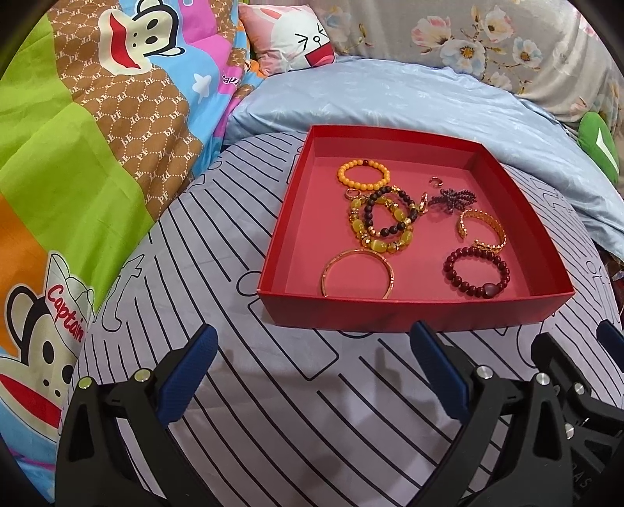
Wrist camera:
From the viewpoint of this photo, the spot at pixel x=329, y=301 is 12.6 centimetres away.
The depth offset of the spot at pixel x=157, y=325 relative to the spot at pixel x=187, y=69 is -10.5 centimetres.
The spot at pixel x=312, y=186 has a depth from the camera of 26.9 centimetres.
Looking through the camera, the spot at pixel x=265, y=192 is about 27.4 centimetres away.
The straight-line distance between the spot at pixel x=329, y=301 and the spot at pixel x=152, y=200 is 27.6 centimetres.
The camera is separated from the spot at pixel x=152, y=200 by 26.2 centimetres.
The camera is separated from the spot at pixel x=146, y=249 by 23.1 centimetres.
